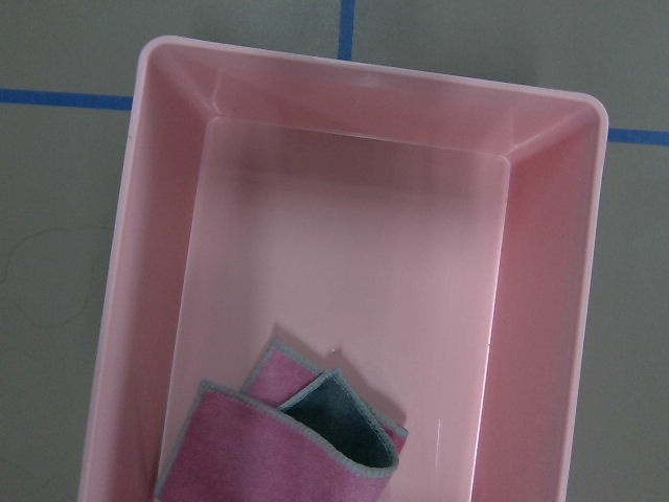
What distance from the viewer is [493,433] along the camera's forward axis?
32.9cm

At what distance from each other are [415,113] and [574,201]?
0.106 meters

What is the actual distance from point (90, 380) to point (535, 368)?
0.299 m

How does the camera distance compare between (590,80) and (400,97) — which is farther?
(590,80)

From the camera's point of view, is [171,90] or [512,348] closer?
[171,90]

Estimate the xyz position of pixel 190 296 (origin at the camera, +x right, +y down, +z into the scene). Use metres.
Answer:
(-0.103, 0.033, 0.344)

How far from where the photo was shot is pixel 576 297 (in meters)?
0.257

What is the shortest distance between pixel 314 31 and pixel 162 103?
0.138 m

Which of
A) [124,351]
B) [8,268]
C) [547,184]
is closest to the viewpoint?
[124,351]

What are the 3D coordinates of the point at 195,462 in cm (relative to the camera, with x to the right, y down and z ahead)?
(-9.6, 14.7, 33.2)

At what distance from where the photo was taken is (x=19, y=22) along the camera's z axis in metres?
0.345

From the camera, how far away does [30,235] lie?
34.2cm

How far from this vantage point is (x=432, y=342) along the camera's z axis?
34.8 cm

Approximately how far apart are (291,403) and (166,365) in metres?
0.090

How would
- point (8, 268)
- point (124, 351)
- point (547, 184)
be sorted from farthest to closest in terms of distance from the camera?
point (8, 268) → point (547, 184) → point (124, 351)

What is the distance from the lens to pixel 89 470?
243 millimetres

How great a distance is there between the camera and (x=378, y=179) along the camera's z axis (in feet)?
1.145

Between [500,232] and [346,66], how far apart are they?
17.2 cm

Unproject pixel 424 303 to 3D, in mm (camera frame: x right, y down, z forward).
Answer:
(64, 39, 348)

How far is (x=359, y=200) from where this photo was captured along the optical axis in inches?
13.71

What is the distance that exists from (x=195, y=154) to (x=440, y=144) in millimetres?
172

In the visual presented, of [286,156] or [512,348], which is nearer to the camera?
[512,348]

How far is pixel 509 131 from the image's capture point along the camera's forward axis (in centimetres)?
30.8
